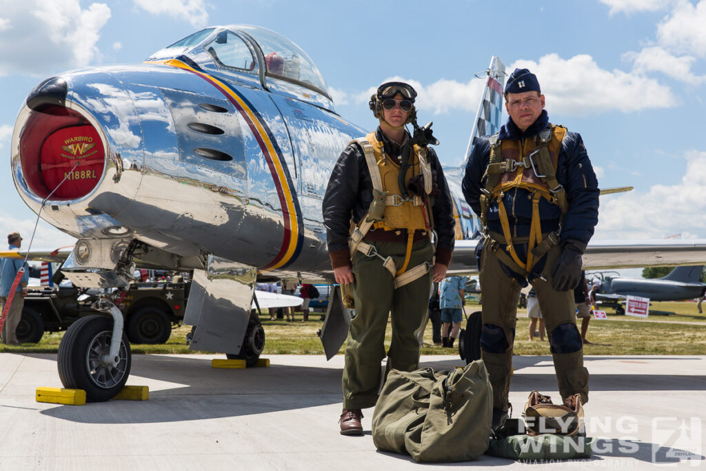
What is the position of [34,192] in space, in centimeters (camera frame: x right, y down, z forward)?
(-245, -33, 480)

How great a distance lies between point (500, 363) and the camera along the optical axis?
379cm

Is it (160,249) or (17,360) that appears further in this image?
(17,360)

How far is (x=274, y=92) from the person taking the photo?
245 inches

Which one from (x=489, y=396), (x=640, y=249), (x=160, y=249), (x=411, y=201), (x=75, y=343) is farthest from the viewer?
(x=640, y=249)

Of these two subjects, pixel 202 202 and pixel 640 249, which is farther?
pixel 640 249

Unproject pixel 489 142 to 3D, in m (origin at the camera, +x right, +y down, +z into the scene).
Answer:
(0.87, -0.59, 3.99)

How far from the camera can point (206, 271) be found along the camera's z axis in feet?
18.0

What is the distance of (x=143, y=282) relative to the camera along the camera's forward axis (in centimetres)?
1471

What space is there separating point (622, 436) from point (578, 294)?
7055mm

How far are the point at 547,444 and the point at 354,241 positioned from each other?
1577mm

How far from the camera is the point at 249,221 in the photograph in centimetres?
541

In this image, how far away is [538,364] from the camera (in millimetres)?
9992

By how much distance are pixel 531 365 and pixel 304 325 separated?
11007 mm

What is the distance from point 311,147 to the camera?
6.10m

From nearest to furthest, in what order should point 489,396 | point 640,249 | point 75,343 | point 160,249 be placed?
point 489,396 → point 75,343 → point 160,249 → point 640,249

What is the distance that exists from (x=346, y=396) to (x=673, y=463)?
1.77 metres

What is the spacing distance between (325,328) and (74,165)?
2.65 meters

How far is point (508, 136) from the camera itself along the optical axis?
3.84 meters

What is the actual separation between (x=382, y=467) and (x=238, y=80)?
4.18m

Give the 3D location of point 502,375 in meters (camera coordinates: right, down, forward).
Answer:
(0.90, 0.84, 3.77)

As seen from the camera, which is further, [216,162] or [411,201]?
[216,162]

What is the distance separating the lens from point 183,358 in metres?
9.62
